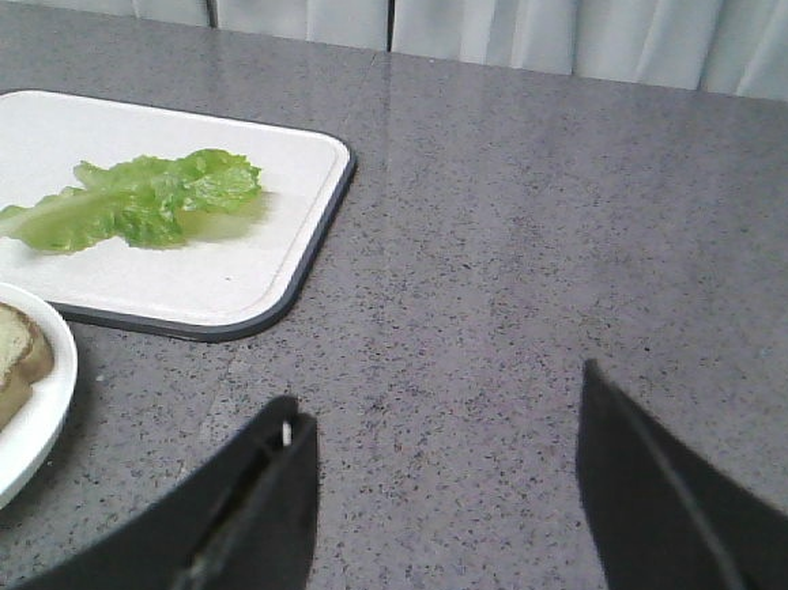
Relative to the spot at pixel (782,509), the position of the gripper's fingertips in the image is higher.
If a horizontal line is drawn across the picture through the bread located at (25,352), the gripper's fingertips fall below it.
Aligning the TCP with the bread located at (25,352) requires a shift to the left.
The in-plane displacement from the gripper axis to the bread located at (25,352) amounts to 0.205 metres left and 0.091 metres down.
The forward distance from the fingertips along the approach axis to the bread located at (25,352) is 0.197 metres.
